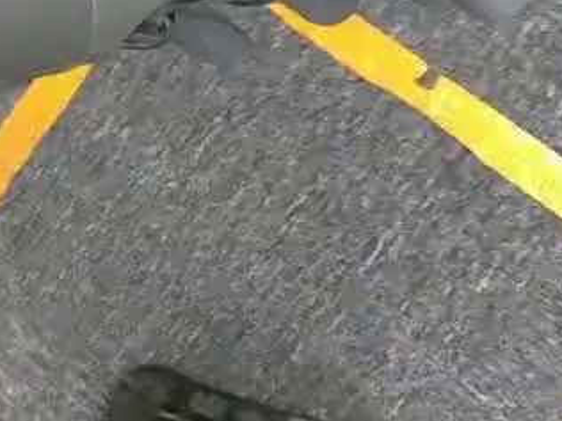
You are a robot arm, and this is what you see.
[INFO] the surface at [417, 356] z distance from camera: 440 millimetres.
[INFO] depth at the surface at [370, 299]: 449 millimetres.
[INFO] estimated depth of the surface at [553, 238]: 422 millimetres.
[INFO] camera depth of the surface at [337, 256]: 456 millimetres.
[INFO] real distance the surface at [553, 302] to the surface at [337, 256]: 128 millimetres.
